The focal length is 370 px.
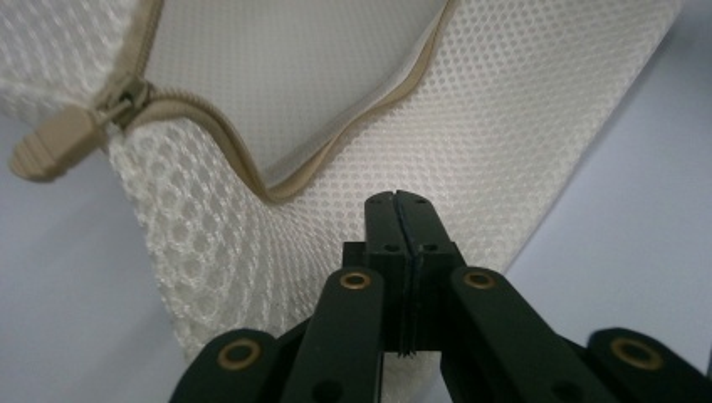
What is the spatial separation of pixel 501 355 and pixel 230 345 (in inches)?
1.64

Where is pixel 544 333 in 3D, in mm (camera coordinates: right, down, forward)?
(30, 21, 57)

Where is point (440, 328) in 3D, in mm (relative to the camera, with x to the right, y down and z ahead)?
(18, 27, 77)

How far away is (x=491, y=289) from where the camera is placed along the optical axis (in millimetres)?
68

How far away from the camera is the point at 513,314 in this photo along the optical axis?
0.061 meters

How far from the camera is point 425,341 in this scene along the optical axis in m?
0.078

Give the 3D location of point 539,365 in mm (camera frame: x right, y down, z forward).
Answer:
(26, 23, 51)

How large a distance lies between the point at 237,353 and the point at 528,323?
0.047 m

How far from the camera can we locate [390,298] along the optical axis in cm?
7.7

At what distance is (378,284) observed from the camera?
0.069 meters

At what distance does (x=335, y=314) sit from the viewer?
0.204 feet

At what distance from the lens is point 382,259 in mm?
76

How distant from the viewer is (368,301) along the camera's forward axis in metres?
0.065

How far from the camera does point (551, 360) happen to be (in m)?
0.052
